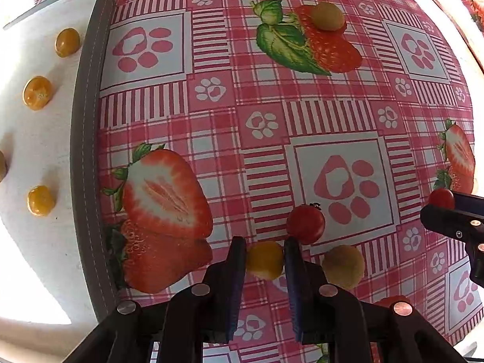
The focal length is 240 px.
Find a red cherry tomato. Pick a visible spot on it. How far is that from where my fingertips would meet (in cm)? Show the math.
Where the fingertips would meet: pixel (265, 244), depth ≈ 13.1 cm
Red cherry tomato: pixel (305, 220), depth ≈ 12.9 cm
Forward = object depth - fingertip depth = 12.9 - 13.1 = -0.2 cm
Right of the fingertips ≈ 2.2 cm
Down from the fingertips ≈ -1.3 cm
Straight-line distance = sqrt(forward^2 + right^2 + down^2) = sqrt((-0.2)^2 + 2.2^2 + (-1.3)^2) = 2.6 cm
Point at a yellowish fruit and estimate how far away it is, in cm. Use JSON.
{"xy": [264, 257], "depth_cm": 11.6}
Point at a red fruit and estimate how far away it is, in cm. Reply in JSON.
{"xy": [163, 195], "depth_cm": 13.2}
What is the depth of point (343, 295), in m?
0.075
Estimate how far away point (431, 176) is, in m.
0.165
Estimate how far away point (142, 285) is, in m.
0.122
